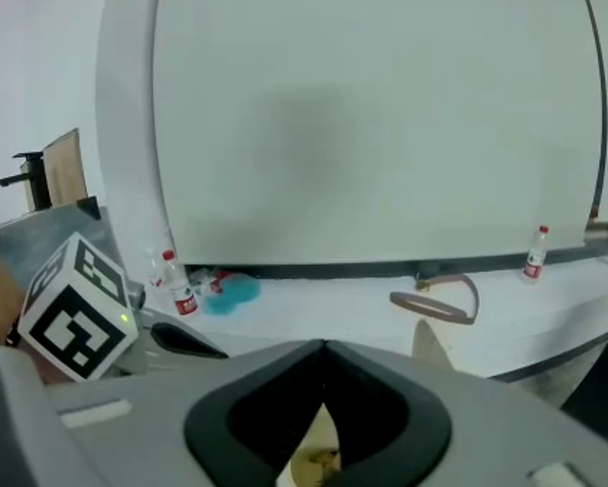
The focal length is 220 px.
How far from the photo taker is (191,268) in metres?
0.790

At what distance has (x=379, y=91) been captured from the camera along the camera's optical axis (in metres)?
0.489

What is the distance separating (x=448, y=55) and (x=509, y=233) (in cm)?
60.6

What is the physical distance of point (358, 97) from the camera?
50.3 cm

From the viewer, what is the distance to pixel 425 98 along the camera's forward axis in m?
0.474

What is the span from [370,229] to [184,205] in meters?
0.602

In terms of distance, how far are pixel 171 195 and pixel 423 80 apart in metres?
0.848

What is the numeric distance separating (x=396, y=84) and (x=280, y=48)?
33.4cm

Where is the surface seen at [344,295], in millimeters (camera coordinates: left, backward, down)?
(-132, -704, 173)

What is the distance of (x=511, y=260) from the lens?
2.225 feet

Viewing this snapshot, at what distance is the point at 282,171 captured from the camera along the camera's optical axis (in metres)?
0.601

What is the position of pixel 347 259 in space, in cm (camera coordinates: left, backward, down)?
(-13.4, -66.8, 5.0)

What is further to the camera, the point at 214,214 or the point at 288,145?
the point at 214,214

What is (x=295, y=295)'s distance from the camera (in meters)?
0.724

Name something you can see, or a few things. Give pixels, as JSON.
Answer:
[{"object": "bin", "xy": [318, 467]}]

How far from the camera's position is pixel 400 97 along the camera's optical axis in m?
0.485

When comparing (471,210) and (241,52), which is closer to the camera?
(241,52)
